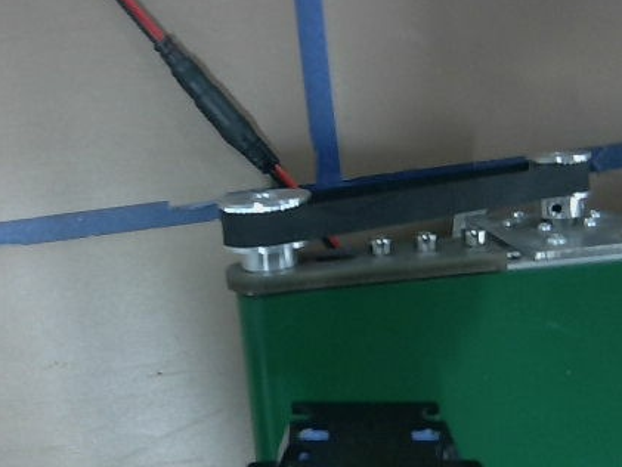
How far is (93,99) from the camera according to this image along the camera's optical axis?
25.4 cm

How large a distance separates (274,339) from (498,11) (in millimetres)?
149

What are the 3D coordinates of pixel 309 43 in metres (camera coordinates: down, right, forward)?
(-0.070, -0.001, 0.254)

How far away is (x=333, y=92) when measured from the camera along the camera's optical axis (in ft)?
0.846

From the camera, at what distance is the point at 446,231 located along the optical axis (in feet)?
0.806

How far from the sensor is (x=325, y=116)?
10.20 inches

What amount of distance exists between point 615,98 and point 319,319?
0.152 metres

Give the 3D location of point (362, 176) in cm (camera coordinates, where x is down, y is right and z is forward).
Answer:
(-2.2, 2.0, 26.4)

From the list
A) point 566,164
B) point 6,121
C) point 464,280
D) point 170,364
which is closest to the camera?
point 464,280

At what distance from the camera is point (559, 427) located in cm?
21.3

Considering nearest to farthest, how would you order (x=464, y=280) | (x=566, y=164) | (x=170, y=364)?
(x=464, y=280), (x=566, y=164), (x=170, y=364)

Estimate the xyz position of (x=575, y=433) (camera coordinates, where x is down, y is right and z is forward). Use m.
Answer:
(0.063, 0.083, 0.214)

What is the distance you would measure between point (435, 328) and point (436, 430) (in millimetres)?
60

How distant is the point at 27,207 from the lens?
260mm

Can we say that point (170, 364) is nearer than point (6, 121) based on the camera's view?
No

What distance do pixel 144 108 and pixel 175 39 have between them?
0.091 feet

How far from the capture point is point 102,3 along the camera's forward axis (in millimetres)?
247

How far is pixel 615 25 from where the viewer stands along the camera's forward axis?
0.260 m

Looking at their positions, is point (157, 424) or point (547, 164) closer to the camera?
point (547, 164)

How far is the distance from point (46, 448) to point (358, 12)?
213mm

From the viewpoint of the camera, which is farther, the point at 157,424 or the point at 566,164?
the point at 157,424

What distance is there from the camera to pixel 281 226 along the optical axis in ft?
0.634

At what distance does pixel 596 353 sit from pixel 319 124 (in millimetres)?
125
